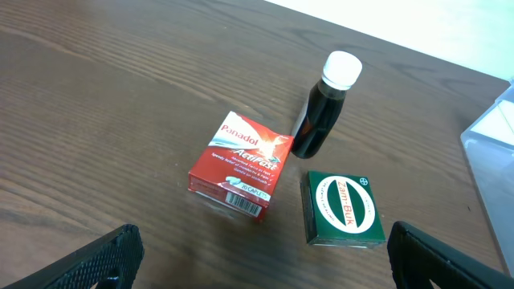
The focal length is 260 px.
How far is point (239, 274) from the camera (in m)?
0.201
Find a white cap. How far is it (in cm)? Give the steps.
Pixel: (343, 65)
Edge pixels: (333, 86), (349, 53)
Apparent size = √((349 - 333)² + (86 - 53)²) = 37 px
True size ≈ 3.3 cm
Depth = focal length × true size / apparent size = 260 × 3.3 / 37 = 23.2 cm
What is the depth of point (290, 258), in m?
0.217
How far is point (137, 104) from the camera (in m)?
0.288
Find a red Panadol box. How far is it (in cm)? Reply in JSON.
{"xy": [234, 172], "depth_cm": 22.3}
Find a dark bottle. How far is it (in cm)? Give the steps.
Pixel: (322, 108)
Edge pixels: (298, 156), (349, 54)
Apparent size = √((349 - 298)² + (156 - 54)²) = 114 px
True size ≈ 11.5 cm
Depth = focal length × true size / apparent size = 260 × 11.5 / 114 = 26.2 cm
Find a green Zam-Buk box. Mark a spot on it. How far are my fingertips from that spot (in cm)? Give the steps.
Where the fingertips would meet: at (256, 236), depth ≈ 9.5 cm
Green Zam-Buk box: at (341, 217), depth ≈ 22.2 cm
Forward = object depth - fingertip depth = 22.2 - 9.5 = 12.7 cm
Right of the fingertips ≈ 7.2 cm
Down from the fingertips ≈ 2.9 cm
Total distance = √(forward² + right² + down²) = √(12.7² + 7.2² + 2.9²) = 14.9 cm
